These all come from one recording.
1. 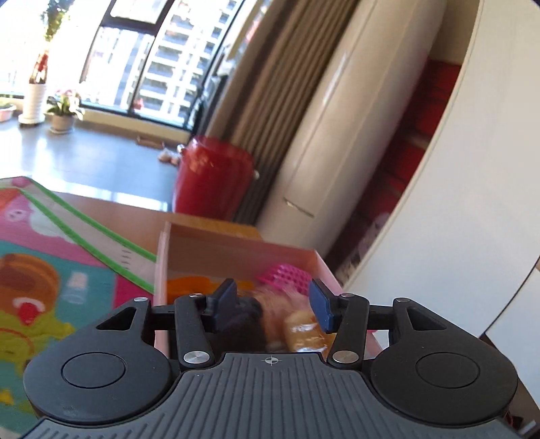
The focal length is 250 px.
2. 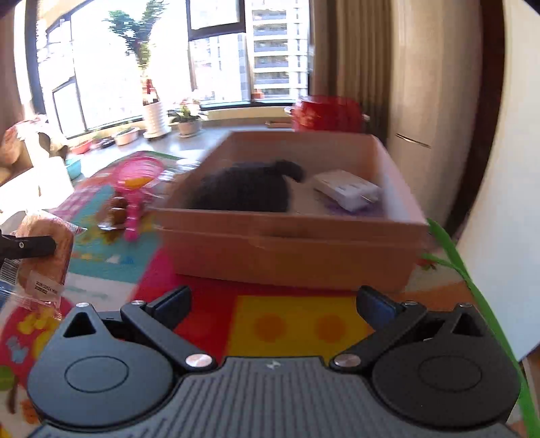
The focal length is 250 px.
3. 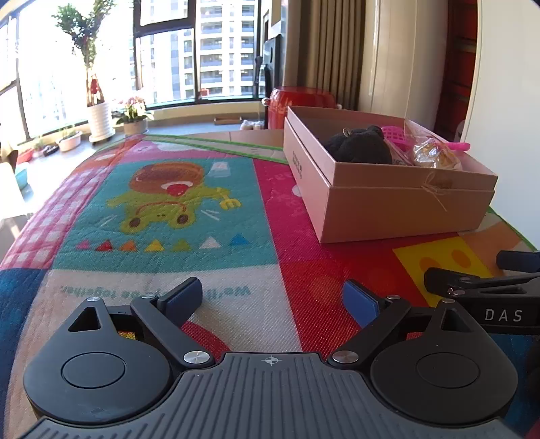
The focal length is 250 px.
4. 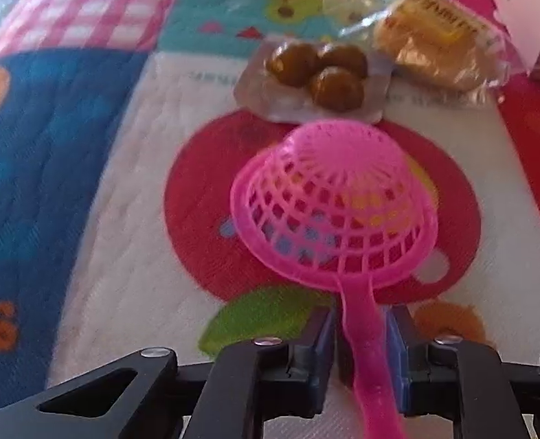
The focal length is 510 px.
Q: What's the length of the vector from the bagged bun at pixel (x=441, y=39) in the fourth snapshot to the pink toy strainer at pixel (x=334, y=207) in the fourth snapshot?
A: 13.4 centimetres
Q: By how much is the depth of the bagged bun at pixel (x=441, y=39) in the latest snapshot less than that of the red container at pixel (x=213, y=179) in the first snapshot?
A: 55.4 centimetres
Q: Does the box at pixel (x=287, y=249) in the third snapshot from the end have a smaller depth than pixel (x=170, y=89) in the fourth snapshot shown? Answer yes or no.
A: yes
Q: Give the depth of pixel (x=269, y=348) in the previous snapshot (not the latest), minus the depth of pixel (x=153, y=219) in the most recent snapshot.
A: -7.0 centimetres
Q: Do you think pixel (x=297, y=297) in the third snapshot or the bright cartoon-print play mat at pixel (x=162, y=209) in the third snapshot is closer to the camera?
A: pixel (x=297, y=297) in the third snapshot
